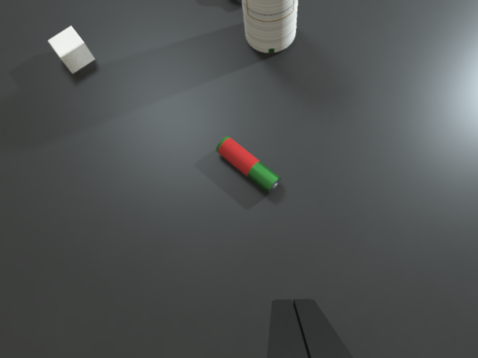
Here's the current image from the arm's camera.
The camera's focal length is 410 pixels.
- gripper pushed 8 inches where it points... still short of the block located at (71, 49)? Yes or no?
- Yes.
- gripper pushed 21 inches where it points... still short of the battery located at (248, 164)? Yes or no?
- No.
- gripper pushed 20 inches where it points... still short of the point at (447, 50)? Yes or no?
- No.
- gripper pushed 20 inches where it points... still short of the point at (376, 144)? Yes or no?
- No.
